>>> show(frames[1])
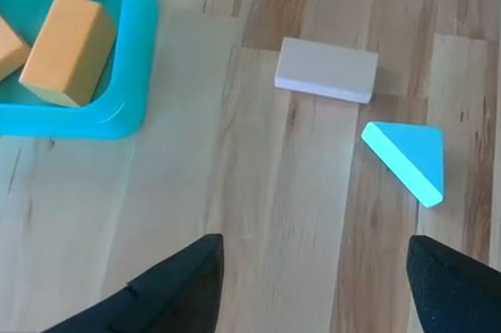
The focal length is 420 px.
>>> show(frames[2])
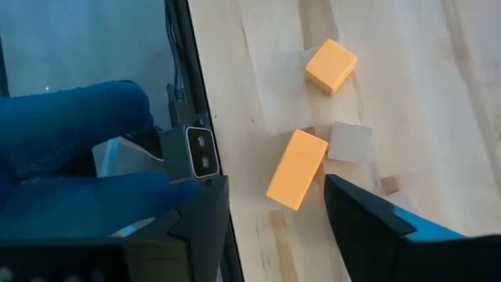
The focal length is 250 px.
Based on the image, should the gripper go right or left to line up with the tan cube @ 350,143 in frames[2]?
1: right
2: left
1: right

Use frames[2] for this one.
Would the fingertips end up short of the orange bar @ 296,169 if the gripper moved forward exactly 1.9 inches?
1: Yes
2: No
1: Yes

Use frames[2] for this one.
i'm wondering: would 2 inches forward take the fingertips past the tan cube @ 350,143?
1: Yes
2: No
2: No

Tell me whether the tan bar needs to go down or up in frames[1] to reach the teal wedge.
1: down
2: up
1: down

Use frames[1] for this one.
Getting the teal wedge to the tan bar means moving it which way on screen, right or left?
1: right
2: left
2: left

